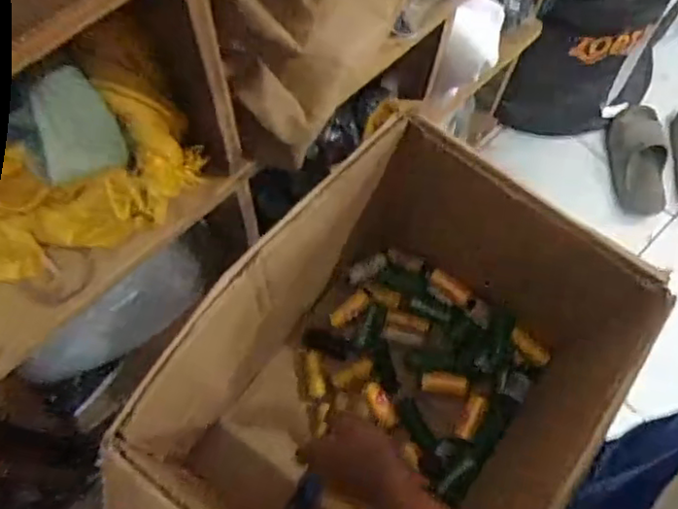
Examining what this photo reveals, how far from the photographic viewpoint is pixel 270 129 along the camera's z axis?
618mm

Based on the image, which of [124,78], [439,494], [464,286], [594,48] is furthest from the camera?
[594,48]

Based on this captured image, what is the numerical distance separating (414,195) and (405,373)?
0.209 m

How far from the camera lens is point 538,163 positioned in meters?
1.430

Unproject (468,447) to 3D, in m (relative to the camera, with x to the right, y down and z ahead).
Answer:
(0.143, 0.213, 0.702)

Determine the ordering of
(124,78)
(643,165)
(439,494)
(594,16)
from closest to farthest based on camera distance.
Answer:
(124,78) → (439,494) → (594,16) → (643,165)

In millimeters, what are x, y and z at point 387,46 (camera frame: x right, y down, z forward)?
(53, -231, 704)

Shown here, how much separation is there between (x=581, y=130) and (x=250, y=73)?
107.6 centimetres

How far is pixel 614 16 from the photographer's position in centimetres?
114.0

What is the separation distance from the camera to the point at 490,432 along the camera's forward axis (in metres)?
0.708

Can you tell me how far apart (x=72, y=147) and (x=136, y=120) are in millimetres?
62

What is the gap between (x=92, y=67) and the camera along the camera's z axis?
1.668 ft

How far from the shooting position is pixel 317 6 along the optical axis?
21.30 inches

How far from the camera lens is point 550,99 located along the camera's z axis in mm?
1440

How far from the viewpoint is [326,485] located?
2.210 feet

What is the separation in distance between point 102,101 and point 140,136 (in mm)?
44

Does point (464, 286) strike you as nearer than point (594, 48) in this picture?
Yes

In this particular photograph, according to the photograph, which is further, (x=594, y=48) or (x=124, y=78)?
(x=594, y=48)

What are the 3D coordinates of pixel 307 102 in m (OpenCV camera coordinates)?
(-0.032, -0.152, 0.637)

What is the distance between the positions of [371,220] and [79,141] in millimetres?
357

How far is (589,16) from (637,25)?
0.408ft

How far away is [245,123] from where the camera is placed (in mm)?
611

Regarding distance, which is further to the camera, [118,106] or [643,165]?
[643,165]
